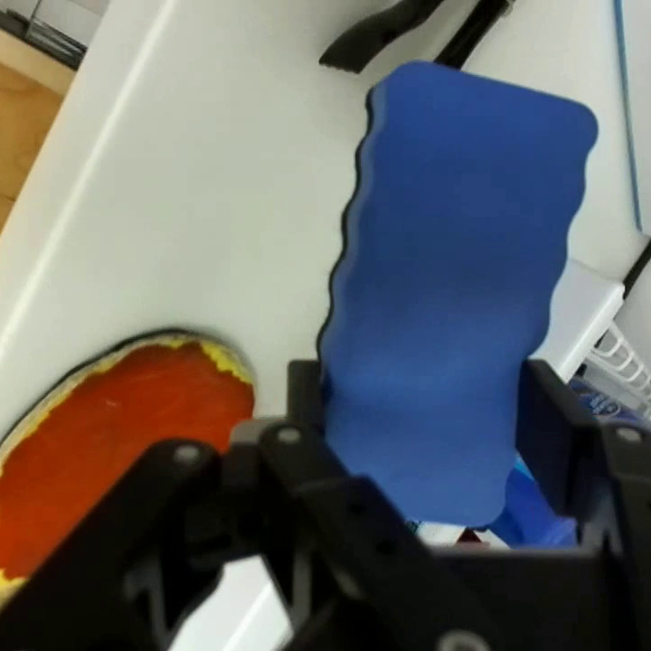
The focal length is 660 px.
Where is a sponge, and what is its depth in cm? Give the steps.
Location: (459, 243)
Edges: (333, 271), (548, 319)
Apparent span = √((548 - 333)² + (319 - 271)²) = 220 px
Real span ≈ 5.3 cm
Distance = focal length · real span / apparent span = 660 · 5.3 / 220 = 15.9 cm
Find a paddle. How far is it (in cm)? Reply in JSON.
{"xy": [99, 443], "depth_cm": 31.1}
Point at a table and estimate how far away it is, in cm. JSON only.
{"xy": [225, 235], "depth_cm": 31.5}
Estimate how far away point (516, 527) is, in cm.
41.3
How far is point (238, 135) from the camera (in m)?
0.29
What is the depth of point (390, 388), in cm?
15.9
